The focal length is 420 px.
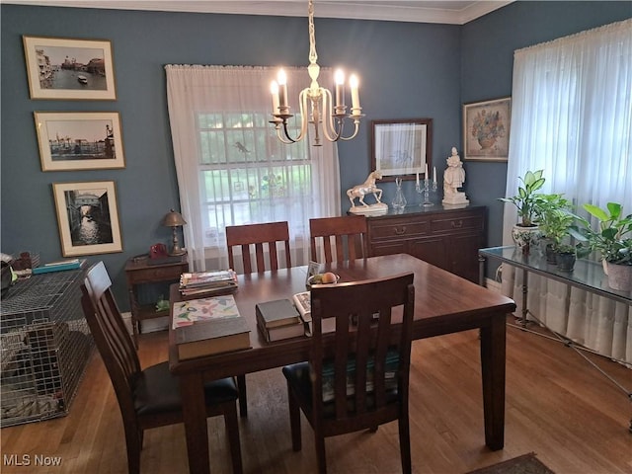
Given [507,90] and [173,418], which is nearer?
[173,418]

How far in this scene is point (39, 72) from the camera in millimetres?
3104

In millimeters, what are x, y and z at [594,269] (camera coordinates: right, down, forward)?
(1693, 195, 2561)

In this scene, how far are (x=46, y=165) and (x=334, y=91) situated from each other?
2.39 m

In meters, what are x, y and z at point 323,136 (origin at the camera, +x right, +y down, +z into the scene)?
(0.07, -0.89, 3.74)

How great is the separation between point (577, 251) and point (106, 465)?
9.36 feet

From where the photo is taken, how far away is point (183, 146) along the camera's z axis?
3422 mm

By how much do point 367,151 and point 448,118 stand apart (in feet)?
3.03

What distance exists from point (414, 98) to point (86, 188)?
3002mm

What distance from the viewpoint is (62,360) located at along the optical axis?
2514 mm

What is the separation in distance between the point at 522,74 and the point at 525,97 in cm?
19

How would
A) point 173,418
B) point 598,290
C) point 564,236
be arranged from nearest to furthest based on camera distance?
point 173,418 → point 598,290 → point 564,236

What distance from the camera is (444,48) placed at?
405cm

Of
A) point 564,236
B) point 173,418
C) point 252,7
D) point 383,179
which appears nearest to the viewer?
point 173,418

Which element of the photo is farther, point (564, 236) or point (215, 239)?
point (215, 239)

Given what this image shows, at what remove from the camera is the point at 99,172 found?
3355 millimetres

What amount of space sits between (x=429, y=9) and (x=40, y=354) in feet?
13.3

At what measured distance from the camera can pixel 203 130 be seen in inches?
136

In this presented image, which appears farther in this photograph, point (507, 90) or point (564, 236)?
point (507, 90)

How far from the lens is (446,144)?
166 inches

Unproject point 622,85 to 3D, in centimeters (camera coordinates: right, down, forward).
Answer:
(191, -94, 263)

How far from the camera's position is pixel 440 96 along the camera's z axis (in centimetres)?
412

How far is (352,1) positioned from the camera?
3582 millimetres
